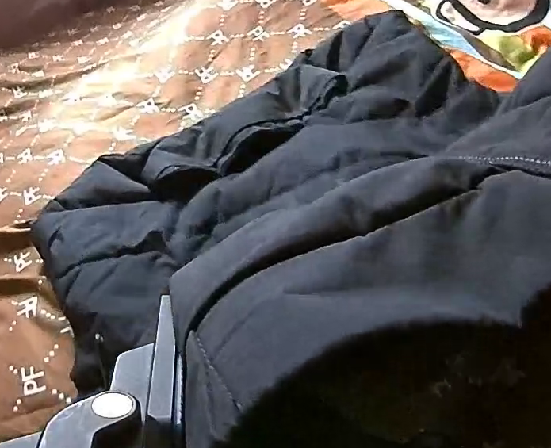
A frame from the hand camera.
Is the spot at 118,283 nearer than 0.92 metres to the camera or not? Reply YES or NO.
YES
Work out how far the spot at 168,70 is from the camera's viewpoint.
about 73.1 centimetres
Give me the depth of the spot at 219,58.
about 72.2 centimetres
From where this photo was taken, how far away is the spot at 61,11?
about 116.7 centimetres
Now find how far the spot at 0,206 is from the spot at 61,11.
about 82.8 centimetres
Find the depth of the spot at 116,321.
about 37.4 centimetres
